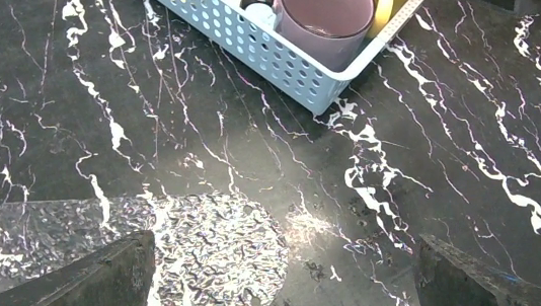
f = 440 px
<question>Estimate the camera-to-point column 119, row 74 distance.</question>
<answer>~18.0 in</answer>
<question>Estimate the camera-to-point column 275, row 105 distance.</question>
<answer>~18.1 in</answer>
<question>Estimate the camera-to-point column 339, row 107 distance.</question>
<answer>~18.3 in</answer>
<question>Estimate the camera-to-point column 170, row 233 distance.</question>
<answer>~15.4 in</answer>
